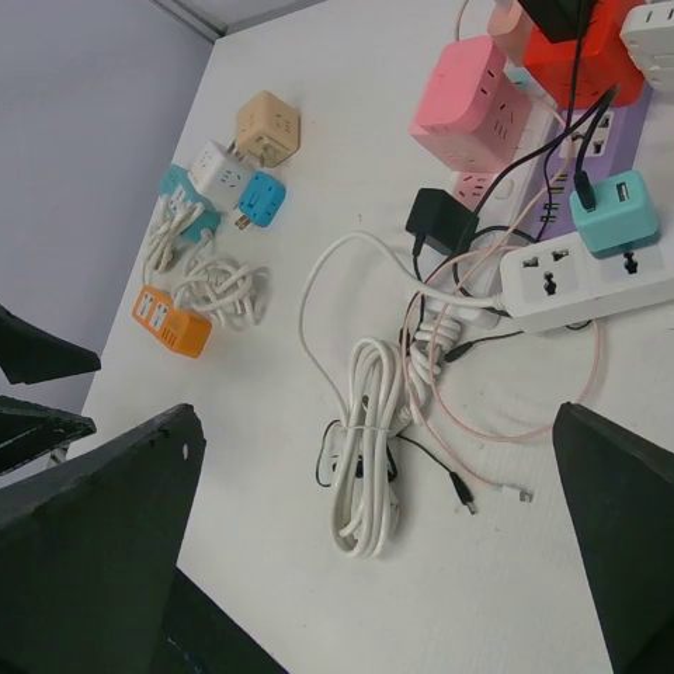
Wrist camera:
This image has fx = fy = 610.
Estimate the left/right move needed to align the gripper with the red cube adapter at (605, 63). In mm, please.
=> The horizontal offset in the image from the tool tip to the red cube adapter at (605, 63) is 136 mm to the right.
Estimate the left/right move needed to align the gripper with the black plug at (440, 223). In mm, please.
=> The horizontal offset in the image from the tool tip to the black plug at (440, 223) is 40 mm to the right.
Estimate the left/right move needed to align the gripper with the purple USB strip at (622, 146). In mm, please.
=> The horizontal offset in the image from the tool tip to the purple USB strip at (622, 146) is 162 mm to the right.
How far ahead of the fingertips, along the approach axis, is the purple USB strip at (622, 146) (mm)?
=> The along-axis distance from the fingertips to the purple USB strip at (622, 146) works out to 283 mm.
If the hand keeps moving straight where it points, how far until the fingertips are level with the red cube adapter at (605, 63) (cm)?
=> Along the gripper's pointing direction, the red cube adapter at (605, 63) lies ahead of the fingertips by 28.7 cm.
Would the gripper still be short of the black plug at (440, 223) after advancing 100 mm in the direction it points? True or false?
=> true
